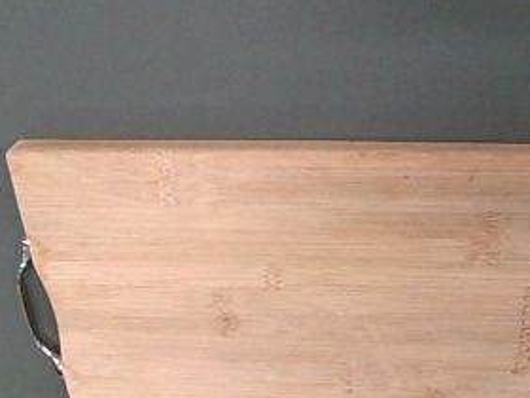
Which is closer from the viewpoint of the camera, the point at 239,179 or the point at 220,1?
the point at 220,1

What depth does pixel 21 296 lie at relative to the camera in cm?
48.7

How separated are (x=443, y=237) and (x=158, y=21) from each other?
0.20m

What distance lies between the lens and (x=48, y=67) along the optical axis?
0.41 m

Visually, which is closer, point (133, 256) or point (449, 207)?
point (449, 207)

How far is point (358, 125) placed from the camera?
1.328 ft

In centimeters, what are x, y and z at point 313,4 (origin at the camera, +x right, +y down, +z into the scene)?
(2.5, -9.8, 37.8)

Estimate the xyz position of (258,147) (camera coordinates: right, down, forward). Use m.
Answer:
(-0.003, -0.028, 0.409)

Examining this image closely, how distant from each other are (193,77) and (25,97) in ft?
0.32

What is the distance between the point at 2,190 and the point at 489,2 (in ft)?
0.98

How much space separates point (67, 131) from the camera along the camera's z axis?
43.0cm

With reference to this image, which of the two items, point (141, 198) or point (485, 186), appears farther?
point (141, 198)

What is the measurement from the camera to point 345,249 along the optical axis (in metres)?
0.42

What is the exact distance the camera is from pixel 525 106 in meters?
0.39

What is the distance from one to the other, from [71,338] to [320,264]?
17.8 centimetres

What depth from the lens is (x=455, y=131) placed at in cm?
39.8

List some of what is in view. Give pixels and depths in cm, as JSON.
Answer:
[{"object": "wooden cutting board", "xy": [301, 300], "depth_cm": 44.7}]

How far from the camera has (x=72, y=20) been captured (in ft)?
1.31
